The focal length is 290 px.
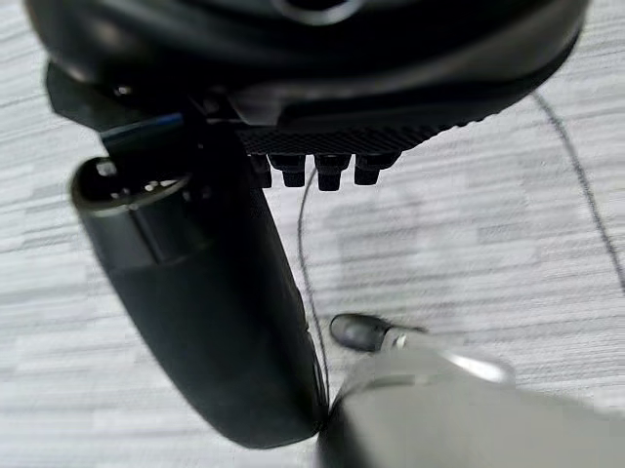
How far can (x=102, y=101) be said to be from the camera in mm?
52

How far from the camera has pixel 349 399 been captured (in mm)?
98

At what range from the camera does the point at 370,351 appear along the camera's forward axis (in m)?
0.580

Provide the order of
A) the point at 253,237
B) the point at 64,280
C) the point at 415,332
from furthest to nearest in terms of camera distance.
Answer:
the point at 64,280 → the point at 415,332 → the point at 253,237

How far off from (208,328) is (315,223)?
57.6 centimetres

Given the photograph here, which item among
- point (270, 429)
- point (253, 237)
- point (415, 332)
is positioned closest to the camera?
point (253, 237)

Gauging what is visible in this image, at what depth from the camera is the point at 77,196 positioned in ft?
0.185

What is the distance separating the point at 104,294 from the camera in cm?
69.7

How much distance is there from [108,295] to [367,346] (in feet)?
1.977

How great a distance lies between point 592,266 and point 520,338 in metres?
0.195

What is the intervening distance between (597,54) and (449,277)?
0.557 metres

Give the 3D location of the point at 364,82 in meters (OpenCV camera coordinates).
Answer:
(0.010, -0.030, 0.055)

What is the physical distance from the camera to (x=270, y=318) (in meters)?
0.072

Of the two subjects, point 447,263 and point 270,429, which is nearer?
point 270,429

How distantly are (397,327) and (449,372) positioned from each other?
1.648ft

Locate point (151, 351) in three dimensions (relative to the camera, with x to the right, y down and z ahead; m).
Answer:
(-0.038, 0.026, 0.070)

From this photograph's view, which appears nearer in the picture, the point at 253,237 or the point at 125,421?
the point at 253,237

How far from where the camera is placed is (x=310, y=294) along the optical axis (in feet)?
2.027

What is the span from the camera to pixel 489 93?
60mm

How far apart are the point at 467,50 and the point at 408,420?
9.2cm

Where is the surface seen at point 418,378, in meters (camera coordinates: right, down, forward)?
(0.036, 0.046, 0.100)

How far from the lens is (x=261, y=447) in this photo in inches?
3.74

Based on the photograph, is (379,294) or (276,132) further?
(379,294)
